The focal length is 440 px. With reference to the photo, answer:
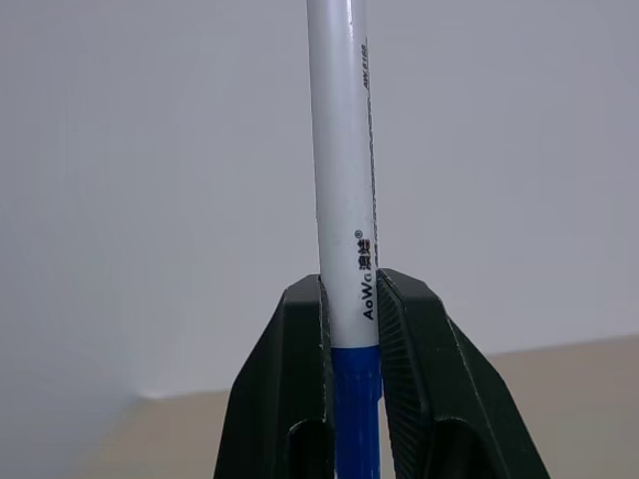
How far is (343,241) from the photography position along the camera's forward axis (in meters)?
0.094

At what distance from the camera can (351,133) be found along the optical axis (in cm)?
9.5

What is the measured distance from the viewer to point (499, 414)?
6.1cm

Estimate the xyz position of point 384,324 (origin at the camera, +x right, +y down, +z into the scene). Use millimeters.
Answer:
(13, 17, 86)

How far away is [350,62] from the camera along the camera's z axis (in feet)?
0.306

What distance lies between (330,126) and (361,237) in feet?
0.083

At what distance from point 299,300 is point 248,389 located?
21 mm

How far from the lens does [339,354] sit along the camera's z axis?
0.093 metres

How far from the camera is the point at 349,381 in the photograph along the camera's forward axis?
0.304 feet

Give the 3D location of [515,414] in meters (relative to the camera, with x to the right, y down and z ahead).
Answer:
(0.028, 0.025, 0.062)

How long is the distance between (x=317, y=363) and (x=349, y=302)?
30 mm

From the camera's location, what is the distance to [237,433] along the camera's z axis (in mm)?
60

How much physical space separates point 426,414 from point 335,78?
6.9cm

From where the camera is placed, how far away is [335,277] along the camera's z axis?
0.094 meters

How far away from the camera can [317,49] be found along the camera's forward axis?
0.095m

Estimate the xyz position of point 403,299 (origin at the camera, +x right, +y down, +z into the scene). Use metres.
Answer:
(0.015, 0.011, 0.079)

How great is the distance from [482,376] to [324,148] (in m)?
0.057
